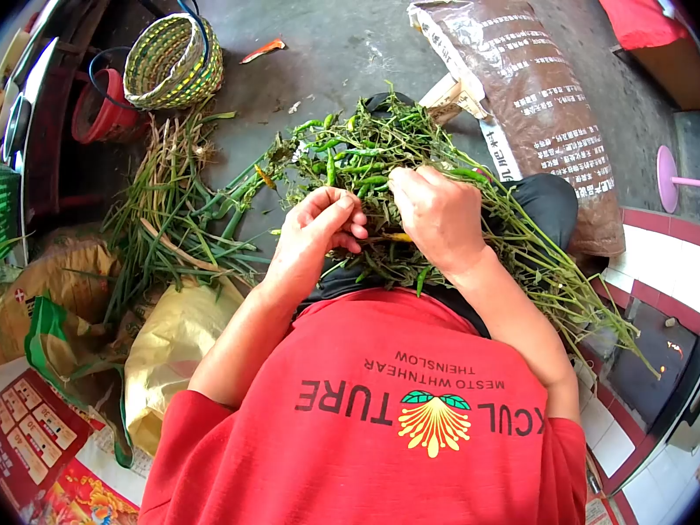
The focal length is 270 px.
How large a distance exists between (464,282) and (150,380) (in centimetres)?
54.0

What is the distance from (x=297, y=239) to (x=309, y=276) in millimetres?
37

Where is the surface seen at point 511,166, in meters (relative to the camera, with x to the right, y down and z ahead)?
(0.407, -0.243, 0.559)

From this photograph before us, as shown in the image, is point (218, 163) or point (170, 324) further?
point (218, 163)

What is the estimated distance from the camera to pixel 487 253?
236mm

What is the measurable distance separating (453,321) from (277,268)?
0.205 m

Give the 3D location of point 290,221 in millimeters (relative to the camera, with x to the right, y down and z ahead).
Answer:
(-57, -40, 253)

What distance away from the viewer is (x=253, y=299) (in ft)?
0.825

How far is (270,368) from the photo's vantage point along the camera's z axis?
7.66 inches

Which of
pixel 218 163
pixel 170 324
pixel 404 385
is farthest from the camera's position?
pixel 218 163

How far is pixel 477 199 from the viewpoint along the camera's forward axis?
22.5cm

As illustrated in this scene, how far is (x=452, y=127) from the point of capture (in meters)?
0.701

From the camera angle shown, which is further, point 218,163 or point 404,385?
point 218,163

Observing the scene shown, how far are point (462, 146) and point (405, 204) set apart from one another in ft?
2.035

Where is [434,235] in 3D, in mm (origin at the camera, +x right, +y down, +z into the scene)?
(73, -23, 225)

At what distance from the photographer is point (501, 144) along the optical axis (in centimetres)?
55.3

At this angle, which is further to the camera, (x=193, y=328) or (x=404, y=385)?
(x=193, y=328)

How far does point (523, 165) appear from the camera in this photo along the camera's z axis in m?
0.521

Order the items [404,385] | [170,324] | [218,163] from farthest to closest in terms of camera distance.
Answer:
[218,163]
[170,324]
[404,385]

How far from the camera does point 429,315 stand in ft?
0.932

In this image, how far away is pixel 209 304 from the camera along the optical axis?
0.692m

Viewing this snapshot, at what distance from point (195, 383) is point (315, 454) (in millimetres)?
214

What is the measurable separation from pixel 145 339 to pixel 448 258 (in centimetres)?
71.6
